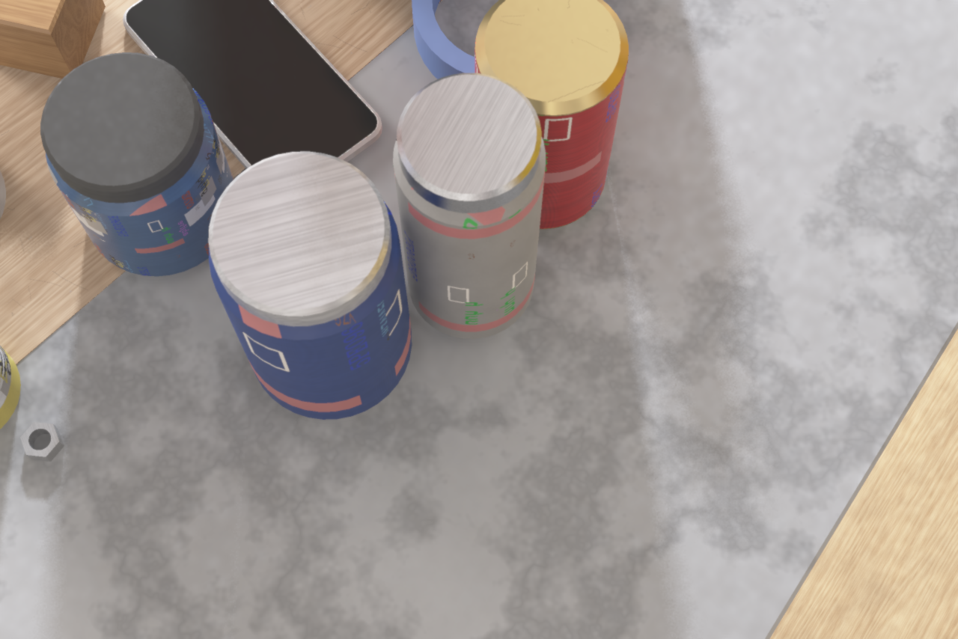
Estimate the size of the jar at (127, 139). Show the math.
Physical size ≈ 11.0 cm
Edges: (81, 65), (203, 260)
Apparent size = √((203 − 81)² + (260 − 65)²) = 230 px
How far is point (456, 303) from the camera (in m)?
0.628
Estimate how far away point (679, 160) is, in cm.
71.1
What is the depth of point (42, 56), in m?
0.708
